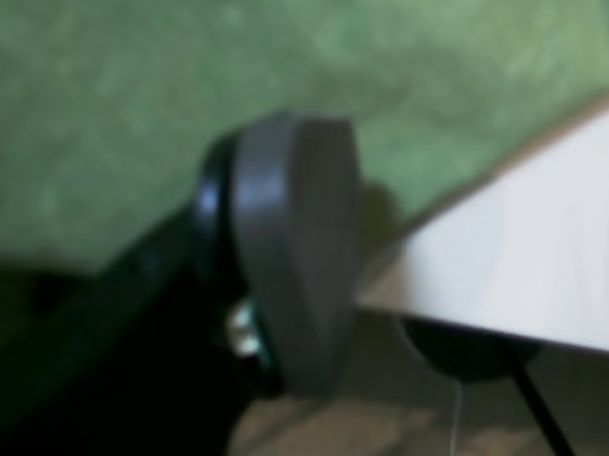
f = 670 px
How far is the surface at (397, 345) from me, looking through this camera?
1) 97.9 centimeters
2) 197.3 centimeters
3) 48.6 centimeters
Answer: 1)
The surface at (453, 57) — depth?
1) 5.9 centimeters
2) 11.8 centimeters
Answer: 2)
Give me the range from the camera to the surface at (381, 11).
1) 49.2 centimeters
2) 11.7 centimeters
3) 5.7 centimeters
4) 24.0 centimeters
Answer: 2)
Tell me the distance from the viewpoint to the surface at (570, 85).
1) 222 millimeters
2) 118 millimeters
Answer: 2)
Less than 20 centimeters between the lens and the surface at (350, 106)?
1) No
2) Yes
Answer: 2)
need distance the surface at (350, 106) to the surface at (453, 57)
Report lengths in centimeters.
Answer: 2.0 centimeters
